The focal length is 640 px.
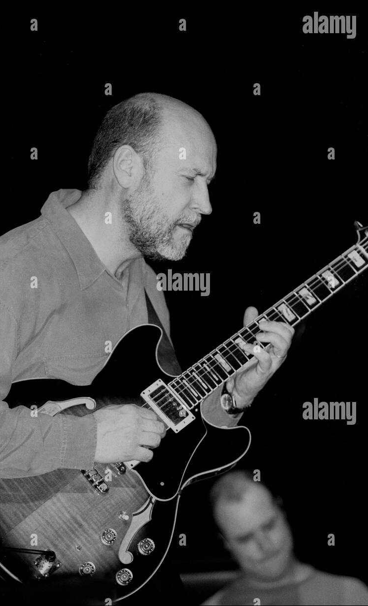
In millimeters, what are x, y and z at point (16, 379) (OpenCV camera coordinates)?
(-401, 183, 1530)

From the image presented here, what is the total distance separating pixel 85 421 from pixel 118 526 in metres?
0.26

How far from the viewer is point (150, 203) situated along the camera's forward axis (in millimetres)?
1635

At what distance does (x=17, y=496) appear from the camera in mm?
1513

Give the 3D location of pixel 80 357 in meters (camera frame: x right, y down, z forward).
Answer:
(-0.25, 0.13, 1.57)

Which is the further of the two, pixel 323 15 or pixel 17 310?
pixel 323 15

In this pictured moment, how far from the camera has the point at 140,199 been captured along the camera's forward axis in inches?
64.3

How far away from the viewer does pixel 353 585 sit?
66.4 inches

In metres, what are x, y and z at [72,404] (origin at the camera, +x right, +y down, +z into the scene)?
(-0.27, 0.24, 1.53)

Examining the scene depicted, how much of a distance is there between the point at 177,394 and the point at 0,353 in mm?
438

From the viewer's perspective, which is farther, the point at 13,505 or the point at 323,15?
the point at 323,15

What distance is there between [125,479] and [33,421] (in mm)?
262

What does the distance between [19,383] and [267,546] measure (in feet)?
2.50

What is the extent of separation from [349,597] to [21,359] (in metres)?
1.06

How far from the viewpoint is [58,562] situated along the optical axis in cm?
154

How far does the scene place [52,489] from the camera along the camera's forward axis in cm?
152

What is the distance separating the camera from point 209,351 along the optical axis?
1.63m

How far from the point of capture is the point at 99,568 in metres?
1.54

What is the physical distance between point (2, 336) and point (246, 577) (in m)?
0.87

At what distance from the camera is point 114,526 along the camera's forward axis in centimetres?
153
